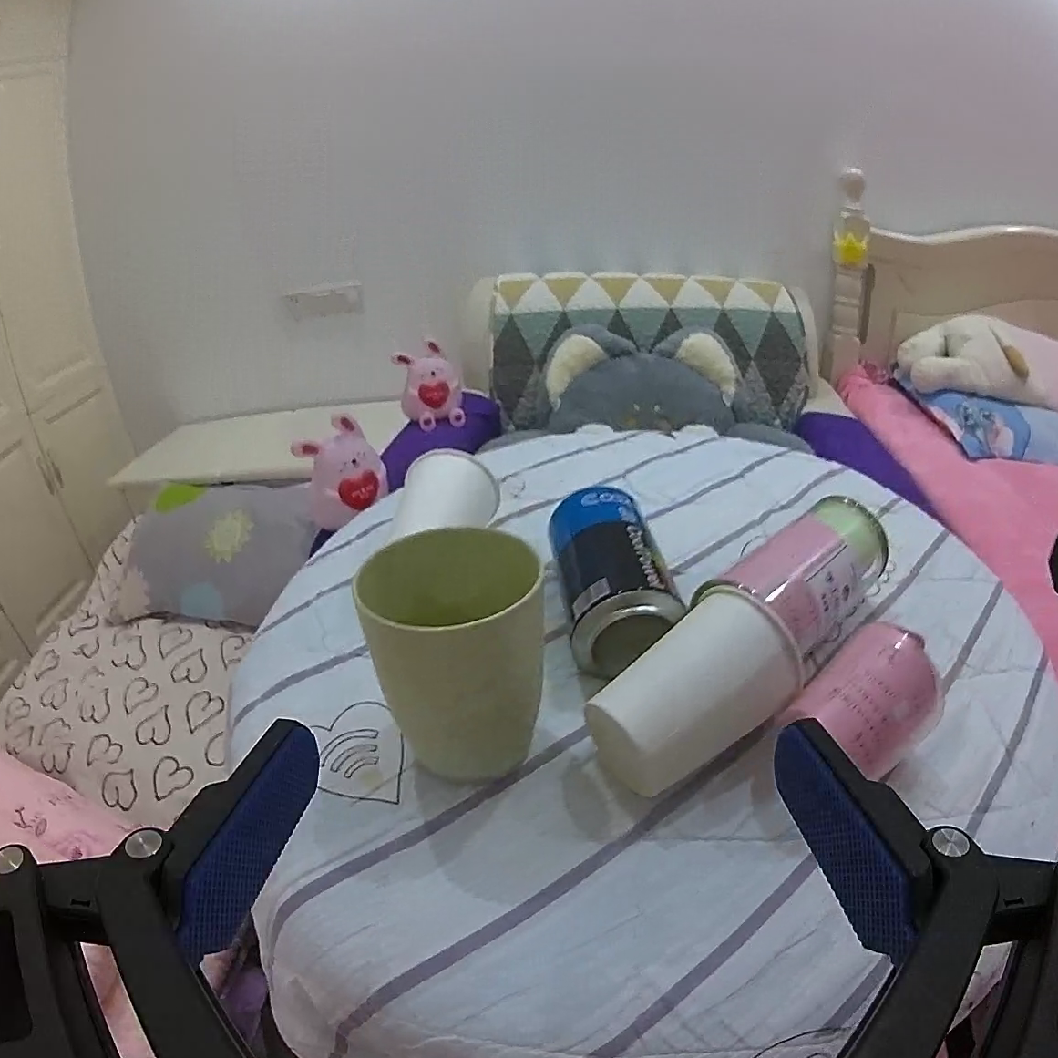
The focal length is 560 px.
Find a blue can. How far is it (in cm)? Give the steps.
Position in the image: (611, 575)
Endpoints: (563, 599), (660, 553)
Size in the image = √((660 - 563)² + (599 - 553)²) = 107 px
Real size ≈ 5.9 cm
Distance from the camera = focal length × real size / size in the image = 560 × 5.9 / 107 = 30.9 cm
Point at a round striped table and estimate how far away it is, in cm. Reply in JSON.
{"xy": [647, 921], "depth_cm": 19.3}
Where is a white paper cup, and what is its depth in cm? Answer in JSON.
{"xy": [693, 693], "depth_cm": 22.8}
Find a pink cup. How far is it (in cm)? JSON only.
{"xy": [884, 693], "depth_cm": 21.0}
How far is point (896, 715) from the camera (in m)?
0.21
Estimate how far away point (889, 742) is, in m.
0.20
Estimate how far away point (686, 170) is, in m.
0.99
